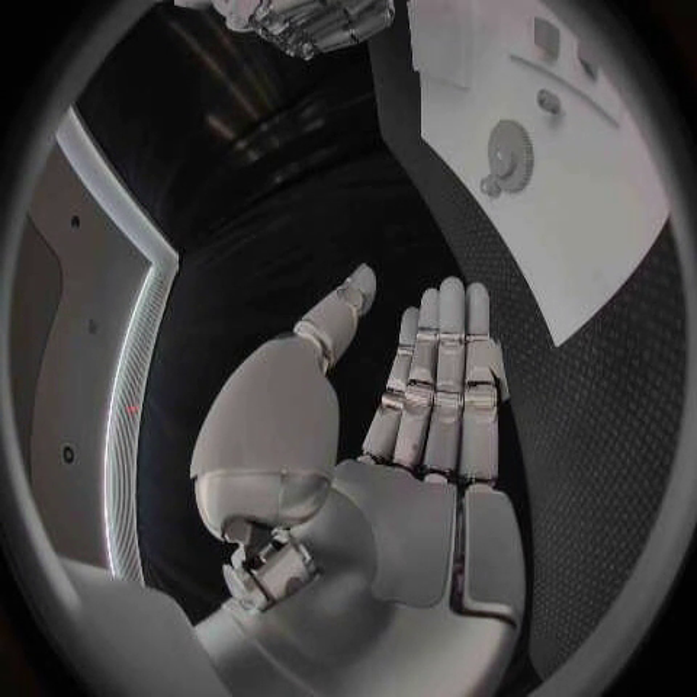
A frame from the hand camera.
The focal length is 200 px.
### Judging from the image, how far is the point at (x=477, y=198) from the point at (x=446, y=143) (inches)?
about 3.7in

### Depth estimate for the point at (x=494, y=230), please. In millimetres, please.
about 189mm

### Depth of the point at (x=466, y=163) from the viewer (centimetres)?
about 19.2cm

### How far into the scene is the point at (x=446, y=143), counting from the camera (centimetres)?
about 21.6cm

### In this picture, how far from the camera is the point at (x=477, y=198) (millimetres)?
about 200mm

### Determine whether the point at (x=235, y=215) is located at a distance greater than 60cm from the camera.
yes

